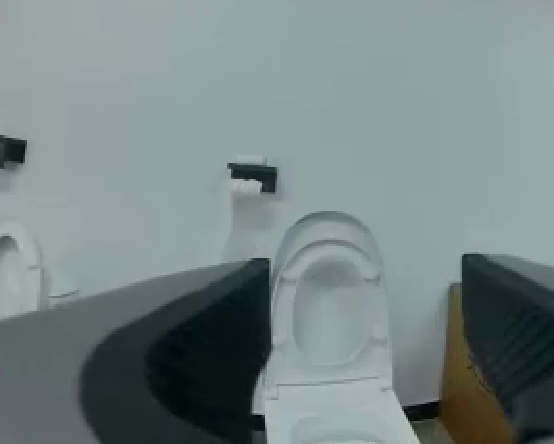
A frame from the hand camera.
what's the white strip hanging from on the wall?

the small black holder

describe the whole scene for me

The view shows a pale wall with a white toilet in front of it, its lid raised, and part of another white toilet at the left edge. Small black holders are mounted on the wall, one with white paper hanging from it. Dark gripper jaws fill the lower left and right, and a brown box-like object stands at the lower right.

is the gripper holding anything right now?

No, nothing is visible between the gripper's jaws.

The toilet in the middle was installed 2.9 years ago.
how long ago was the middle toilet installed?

It was installed 2.9 years ago.

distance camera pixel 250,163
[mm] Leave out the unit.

1126

